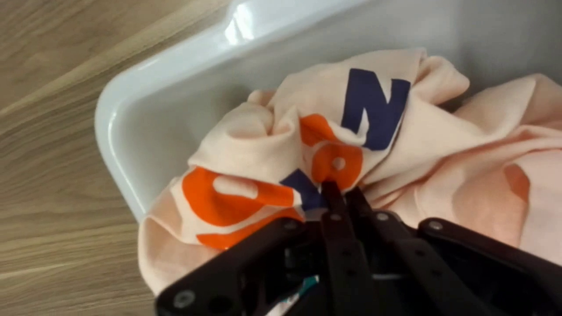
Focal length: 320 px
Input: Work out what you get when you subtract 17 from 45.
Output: 28
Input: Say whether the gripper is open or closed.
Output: The gripper looks closed, with its fingertips together at the fabric.
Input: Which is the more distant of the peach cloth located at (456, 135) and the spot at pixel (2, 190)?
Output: The spot at pixel (2, 190) is further.
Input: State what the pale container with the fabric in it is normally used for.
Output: It is normally used for holding or carrying things.
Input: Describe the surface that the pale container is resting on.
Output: A brown wood-grain surface
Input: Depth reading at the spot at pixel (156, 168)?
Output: Its depth is about 17.2cm.
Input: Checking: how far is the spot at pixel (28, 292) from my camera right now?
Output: Looks like 43.3cm.
